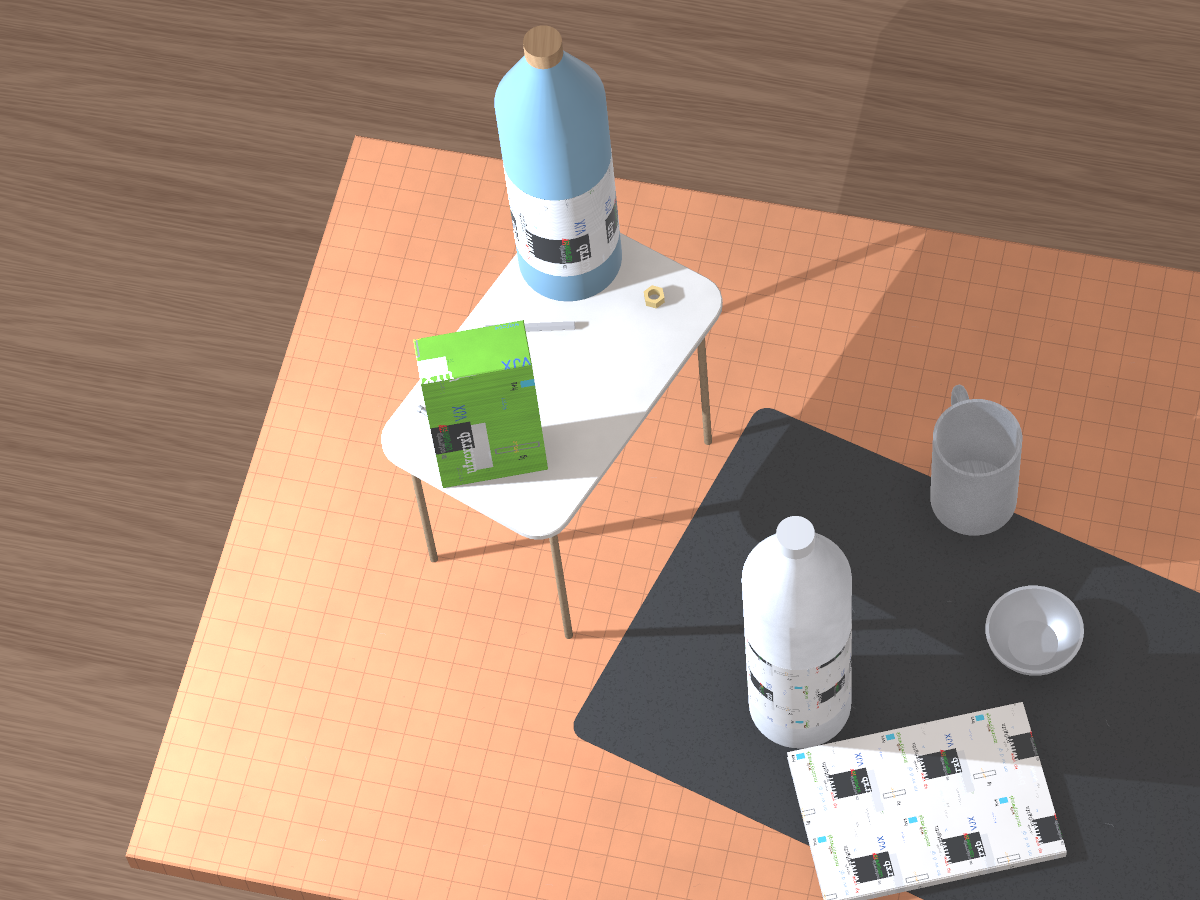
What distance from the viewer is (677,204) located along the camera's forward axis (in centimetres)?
325.8

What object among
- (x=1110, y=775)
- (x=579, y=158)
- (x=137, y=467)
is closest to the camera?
(x=579, y=158)

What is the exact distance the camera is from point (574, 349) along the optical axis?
2918 mm

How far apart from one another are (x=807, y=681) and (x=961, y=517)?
265 millimetres

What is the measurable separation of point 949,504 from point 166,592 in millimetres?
1272

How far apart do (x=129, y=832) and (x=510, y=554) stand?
96.0cm

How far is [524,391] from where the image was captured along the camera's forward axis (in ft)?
9.019

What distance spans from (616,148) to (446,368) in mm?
1596

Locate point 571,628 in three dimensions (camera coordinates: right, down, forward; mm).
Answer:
(-25, 155, 3033)

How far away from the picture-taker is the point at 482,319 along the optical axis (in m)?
2.938

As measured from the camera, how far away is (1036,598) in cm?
301.5

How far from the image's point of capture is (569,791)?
2976 millimetres

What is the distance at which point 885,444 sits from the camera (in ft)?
10.237

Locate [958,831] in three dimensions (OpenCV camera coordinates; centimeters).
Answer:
(29.9, 31.9, 292.4)

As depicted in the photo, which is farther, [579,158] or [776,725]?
[776,725]

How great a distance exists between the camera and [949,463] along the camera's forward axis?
9.788ft
